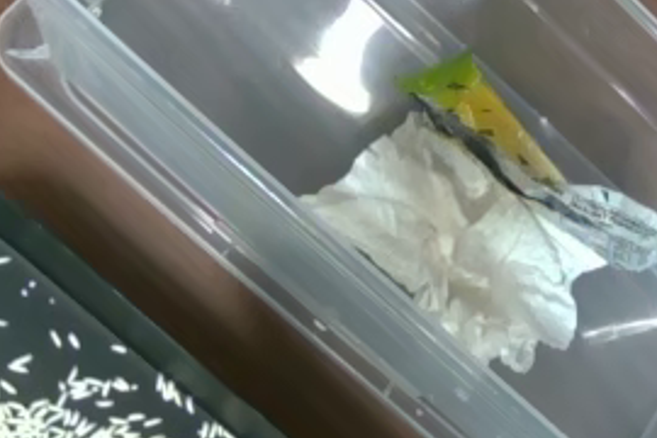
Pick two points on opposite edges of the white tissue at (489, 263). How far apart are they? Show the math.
Physical size ≈ 10.5 cm
Opposite edges: (364, 151), (570, 336)
Size in the image = √((570 − 364)² + (336 − 151)²) = 277 px
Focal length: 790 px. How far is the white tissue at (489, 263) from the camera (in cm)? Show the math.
Depth = focal length × physical size / size in the image = 790 × 10.5 / 277 = 29.9 cm
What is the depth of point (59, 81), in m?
0.305
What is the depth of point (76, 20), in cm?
21.0
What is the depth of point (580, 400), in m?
0.338
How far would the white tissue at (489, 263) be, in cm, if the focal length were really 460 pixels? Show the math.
Depth = focal length × physical size / size in the image = 460 × 10.5 / 277 = 17.4 cm
